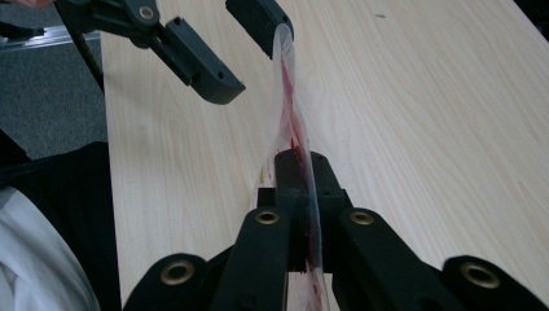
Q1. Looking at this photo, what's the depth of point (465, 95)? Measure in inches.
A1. roughly 13.9 inches

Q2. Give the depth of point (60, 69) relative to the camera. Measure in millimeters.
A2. roughly 1058 millimeters

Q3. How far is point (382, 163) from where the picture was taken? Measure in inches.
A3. roughly 12.3 inches

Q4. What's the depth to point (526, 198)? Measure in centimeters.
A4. roughly 30.6 centimeters

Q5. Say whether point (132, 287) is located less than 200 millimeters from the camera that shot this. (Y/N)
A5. N

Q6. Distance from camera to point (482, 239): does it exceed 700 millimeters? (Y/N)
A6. N

